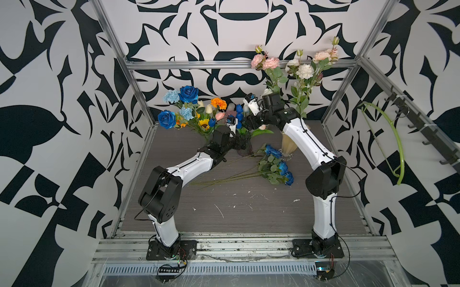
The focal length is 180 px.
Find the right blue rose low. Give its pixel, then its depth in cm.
(282, 178), 93.2 cm
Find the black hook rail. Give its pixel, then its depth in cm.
(423, 123), 60.9 cm
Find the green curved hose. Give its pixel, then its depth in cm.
(401, 180), 68.3 cm
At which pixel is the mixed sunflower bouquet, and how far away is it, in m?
(183, 107), 0.668 m
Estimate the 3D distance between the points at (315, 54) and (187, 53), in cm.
60.8
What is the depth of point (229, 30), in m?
0.840
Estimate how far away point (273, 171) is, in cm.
92.1
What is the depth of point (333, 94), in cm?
112.7
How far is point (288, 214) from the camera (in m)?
0.855
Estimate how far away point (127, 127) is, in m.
0.995
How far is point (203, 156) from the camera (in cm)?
63.7
